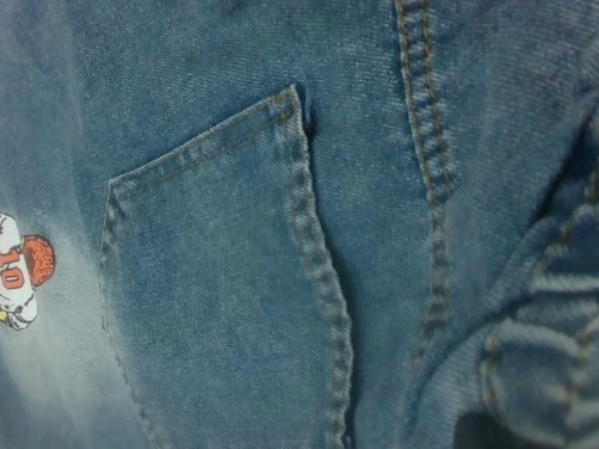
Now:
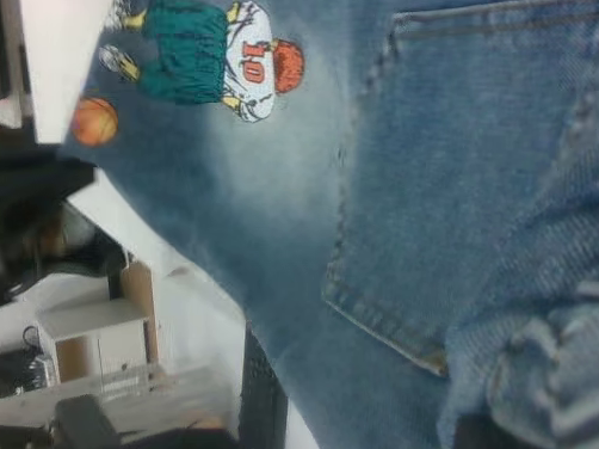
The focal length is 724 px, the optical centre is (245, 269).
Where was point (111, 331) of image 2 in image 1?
out of view
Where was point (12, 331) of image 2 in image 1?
out of view
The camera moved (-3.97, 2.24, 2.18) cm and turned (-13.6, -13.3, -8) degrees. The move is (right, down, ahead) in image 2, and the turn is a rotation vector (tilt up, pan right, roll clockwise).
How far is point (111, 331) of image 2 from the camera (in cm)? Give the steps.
Match in image 1: out of view, so can't triangulate
Estimated depth ≈ 305.7 cm
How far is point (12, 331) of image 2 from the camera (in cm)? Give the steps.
Match in image 1: out of view, so can't triangulate
Estimated depth ≈ 299.9 cm
